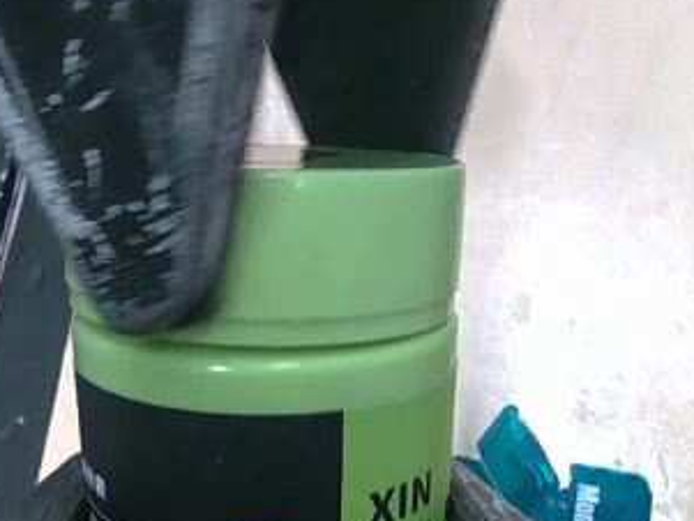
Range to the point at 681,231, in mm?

~355 millimetres.

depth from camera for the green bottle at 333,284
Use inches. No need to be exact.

~4 inches.

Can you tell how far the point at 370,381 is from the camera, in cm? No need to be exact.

~10 centimetres.

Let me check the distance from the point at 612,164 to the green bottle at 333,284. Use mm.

~296 millimetres.

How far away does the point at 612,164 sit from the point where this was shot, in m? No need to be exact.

~0.37 metres.

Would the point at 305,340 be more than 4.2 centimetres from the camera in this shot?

Yes.

